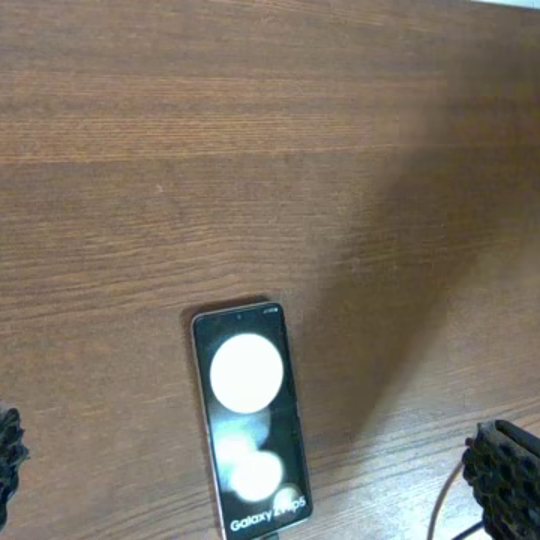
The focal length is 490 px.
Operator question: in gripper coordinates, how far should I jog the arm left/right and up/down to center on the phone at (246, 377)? You'd move 0.6 cm left and 15.1 cm down.
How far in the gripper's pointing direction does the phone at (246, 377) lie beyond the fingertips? Around 21.1 cm forward.
